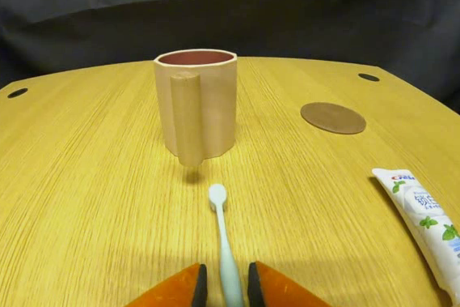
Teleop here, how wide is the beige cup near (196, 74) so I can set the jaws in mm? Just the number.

68

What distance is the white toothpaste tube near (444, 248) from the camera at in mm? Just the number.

128

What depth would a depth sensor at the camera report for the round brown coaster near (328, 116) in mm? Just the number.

328

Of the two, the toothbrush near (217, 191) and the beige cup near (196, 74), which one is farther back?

toothbrush

